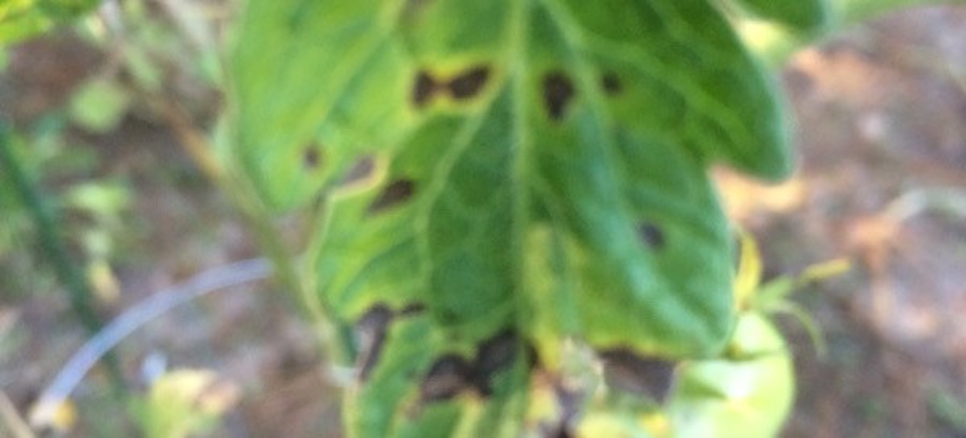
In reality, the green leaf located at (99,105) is 0.031 m wide.
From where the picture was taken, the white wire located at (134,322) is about 0.868 m away.
